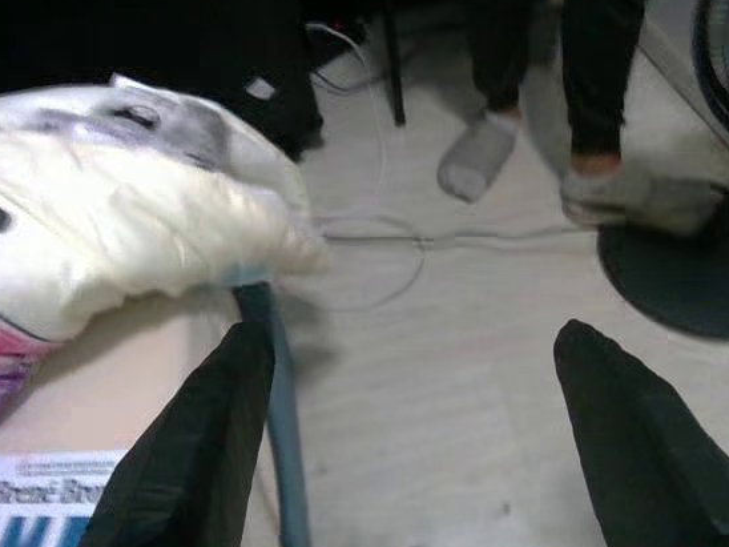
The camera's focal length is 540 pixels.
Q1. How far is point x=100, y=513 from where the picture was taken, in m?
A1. 0.064

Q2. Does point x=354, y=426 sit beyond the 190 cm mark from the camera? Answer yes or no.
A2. no

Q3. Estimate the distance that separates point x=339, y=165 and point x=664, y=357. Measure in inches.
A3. 26.1

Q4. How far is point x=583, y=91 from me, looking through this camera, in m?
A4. 0.821

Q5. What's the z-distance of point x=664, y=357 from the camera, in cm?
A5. 80.1

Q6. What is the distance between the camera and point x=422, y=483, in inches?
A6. 29.2

